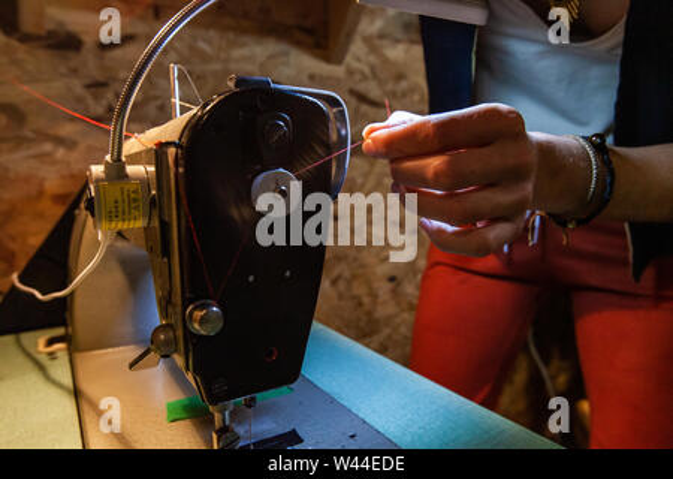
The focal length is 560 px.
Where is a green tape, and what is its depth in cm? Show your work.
Position in the image: (202, 409)
Opposite edges: (166, 412), (292, 389)
Size in the image = sqrt((292 - 166)**2 + (412 - 389)**2) = 128 px
Actual size ~ 11.1 cm
Depth = focal length * actual size / size in the image = 560 * 11.1 / 128 = 48.6 cm
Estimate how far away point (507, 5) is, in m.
0.604
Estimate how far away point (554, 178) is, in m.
0.445
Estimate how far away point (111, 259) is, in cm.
57.1
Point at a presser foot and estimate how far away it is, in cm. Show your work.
Position in the image: (223, 427)
Opposite edges: (222, 403), (226, 448)
Size in the image = sqrt((226 - 222)**2 + (448 - 403)**2) = 45 px
Actual size ~ 3.3 cm
Depth = focal length * actual size / size in the image = 560 * 3.3 / 45 = 41.1 cm
